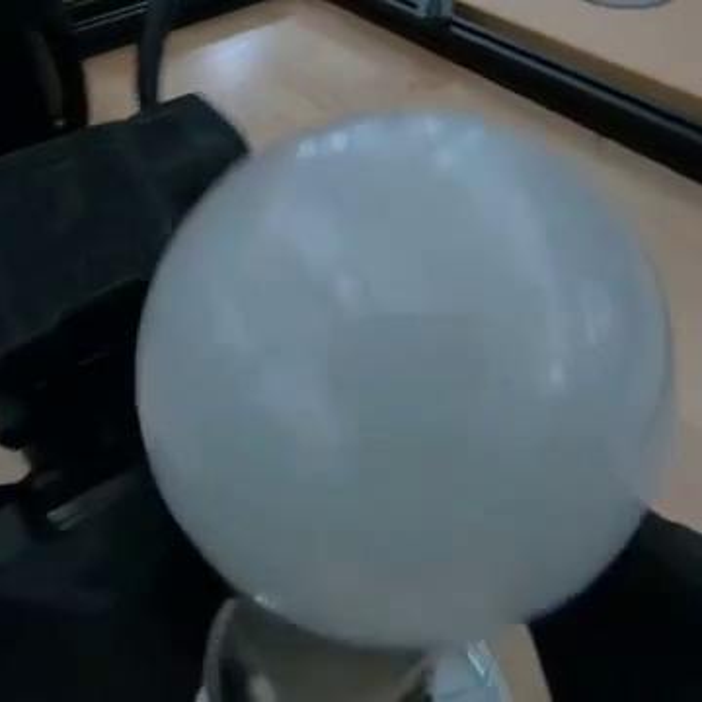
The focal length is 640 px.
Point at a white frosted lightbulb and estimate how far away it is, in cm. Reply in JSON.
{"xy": [404, 371], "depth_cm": 6.1}
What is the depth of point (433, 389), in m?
0.061
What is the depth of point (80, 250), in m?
0.112
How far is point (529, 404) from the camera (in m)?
0.060
